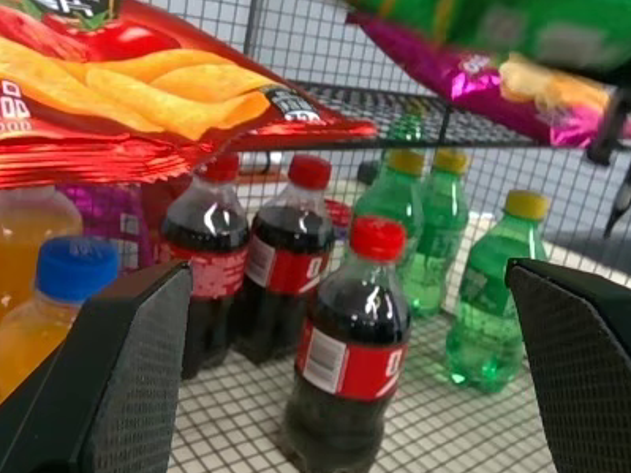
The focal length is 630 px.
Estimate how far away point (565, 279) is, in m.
0.09
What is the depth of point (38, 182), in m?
0.15
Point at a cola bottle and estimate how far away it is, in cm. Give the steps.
Pixel: (351, 350)
Opposite edges: (303, 339), (402, 365)
Apparent span = sqrt((402 - 303)**2 + (365 - 339)**2) = 102 px
Actual span ~ 5.5 cm
Depth = focal length * actual span / apparent span = 630 * 5.5 / 102 = 34.0 cm
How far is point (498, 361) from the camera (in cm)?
45.8
